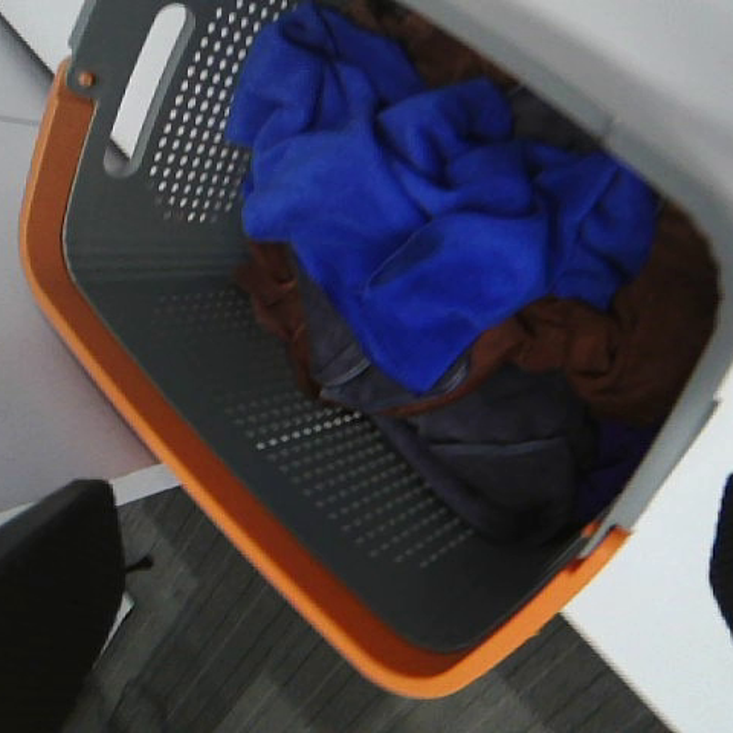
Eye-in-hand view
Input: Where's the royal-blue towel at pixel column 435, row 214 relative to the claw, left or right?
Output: right
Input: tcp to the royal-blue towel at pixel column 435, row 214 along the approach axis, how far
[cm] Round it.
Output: 30
